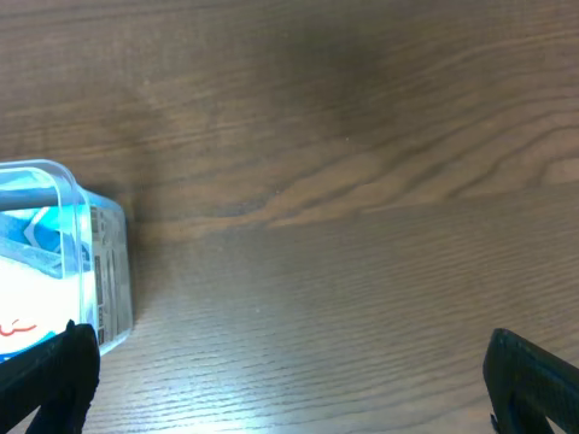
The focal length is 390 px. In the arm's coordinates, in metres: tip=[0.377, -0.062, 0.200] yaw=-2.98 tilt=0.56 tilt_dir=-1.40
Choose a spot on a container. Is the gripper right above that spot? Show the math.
Container: at (19, 200)
Spot straight below the gripper: (293, 295)
Error right in the picture ≈ -0.191 m
Error up in the picture ≈ 0.067 m
Picture right, in the arm's axes = (cos(yaw), sin(yaw)) = (cos(-2.98), sin(-2.98)) = (-0.987, -0.161)
Picture up, in the arm's axes = (-sin(yaw), cos(yaw)) = (0.161, -0.987)
Move = error right * picture right + error up * picture up = -0.191 * (-0.987, -0.161) + 0.067 * (0.161, -0.987) = (0.199, -0.035) m
New position = tip + move = (0.377, -0.062) + (0.199, -0.035) = (0.576, -0.097) m
Distance to move = sqrt(0.199^2 + (-0.035)^2) = 0.202 m
Lined up (within 0.02 m)? 0.202 >= 0.02, so no
